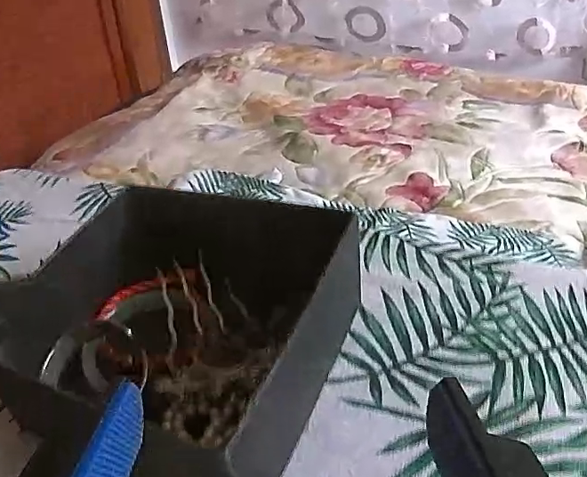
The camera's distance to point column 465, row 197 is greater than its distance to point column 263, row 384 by 676 mm.
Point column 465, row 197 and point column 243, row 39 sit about 1643 mm from each other.
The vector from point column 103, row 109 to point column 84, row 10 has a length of 268 mm.
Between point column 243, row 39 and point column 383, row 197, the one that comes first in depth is point column 383, row 197.
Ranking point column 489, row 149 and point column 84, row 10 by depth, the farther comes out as point column 84, row 10.
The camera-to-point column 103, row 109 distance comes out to 1331 mm.
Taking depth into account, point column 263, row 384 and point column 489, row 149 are 917 mm apart.
